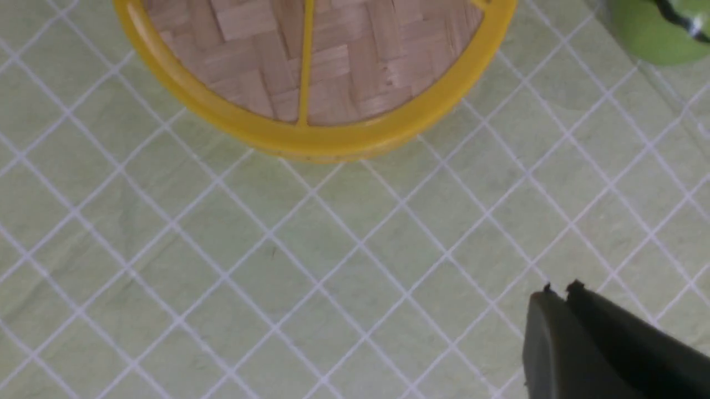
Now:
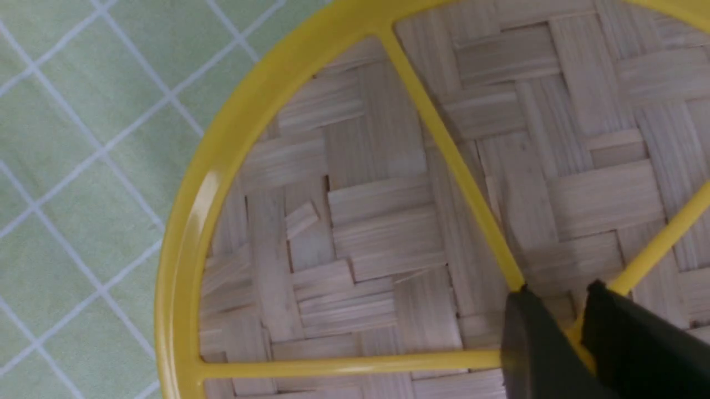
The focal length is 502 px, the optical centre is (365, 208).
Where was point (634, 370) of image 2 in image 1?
on the gripper
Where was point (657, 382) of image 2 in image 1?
on the gripper
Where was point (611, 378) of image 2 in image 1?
on the gripper
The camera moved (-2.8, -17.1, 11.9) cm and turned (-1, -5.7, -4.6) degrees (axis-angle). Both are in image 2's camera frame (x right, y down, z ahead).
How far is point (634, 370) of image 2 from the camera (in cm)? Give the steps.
Same point in image 1: it moves with the camera, so can't triangulate
Estimated depth ≈ 9.0 cm
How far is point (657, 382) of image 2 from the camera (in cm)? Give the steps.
Same point in image 1: it moves with the camera, so can't triangulate
Estimated depth ≈ 8.4 cm
